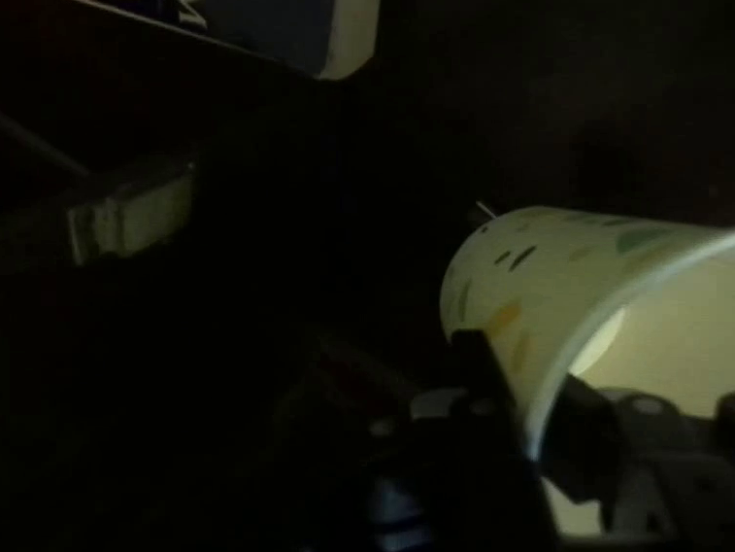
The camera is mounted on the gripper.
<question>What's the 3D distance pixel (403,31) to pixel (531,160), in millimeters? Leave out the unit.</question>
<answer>68</answer>
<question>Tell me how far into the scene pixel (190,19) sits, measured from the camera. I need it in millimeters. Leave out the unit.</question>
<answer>280</answer>
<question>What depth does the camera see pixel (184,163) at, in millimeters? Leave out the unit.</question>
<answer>211</answer>
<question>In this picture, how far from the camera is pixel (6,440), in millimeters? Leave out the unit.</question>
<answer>196</answer>
